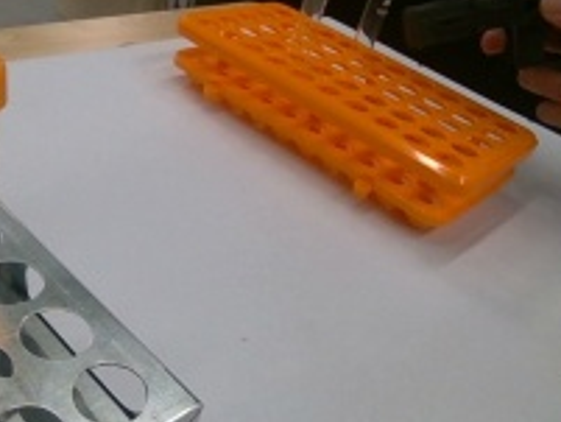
(1) Out of the point at 428,236 and the point at 26,174, which one is the farther away?
Solution: The point at 428,236.
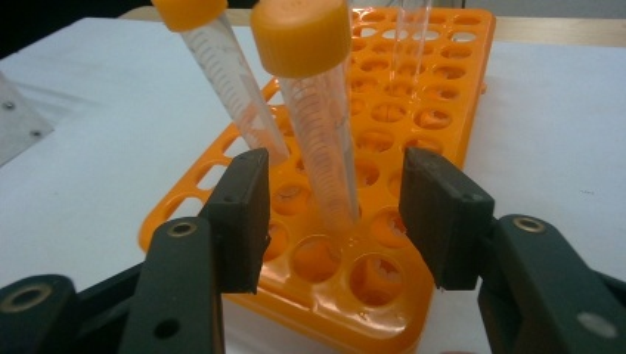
(2) Out of the point at 552,96 and the point at 433,140, which one is the farther away?
Solution: The point at 552,96.
